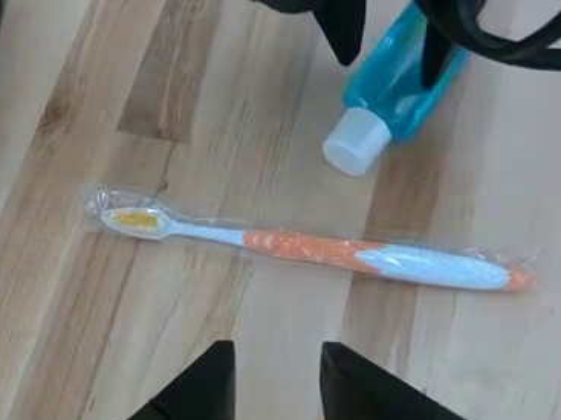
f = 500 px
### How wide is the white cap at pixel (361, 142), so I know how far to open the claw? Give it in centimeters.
2.3

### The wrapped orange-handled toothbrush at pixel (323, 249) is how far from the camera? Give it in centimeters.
21.5

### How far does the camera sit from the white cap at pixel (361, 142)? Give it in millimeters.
209

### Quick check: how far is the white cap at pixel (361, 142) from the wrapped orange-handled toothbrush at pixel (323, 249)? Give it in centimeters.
4.8

